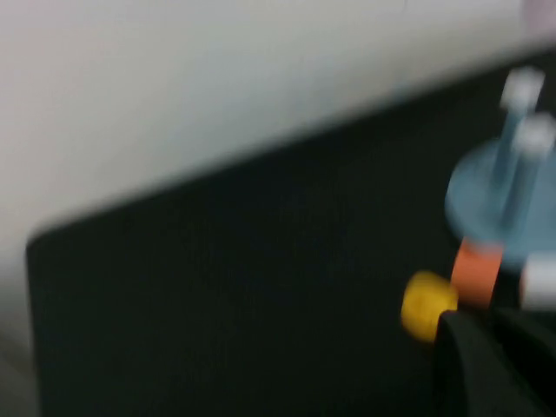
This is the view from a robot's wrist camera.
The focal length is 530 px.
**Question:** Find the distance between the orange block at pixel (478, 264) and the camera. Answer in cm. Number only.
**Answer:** 47.9

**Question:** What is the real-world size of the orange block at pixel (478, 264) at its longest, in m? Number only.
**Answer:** 0.051

